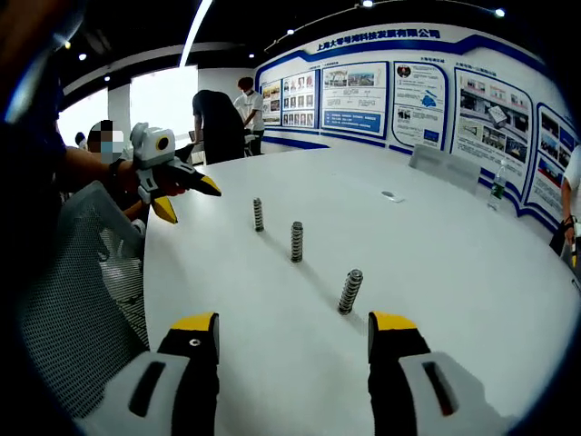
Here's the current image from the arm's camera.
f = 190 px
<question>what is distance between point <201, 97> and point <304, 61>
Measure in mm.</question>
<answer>Roughly 2248 millimeters.</answer>
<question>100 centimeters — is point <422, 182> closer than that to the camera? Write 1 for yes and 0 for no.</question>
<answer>1</answer>
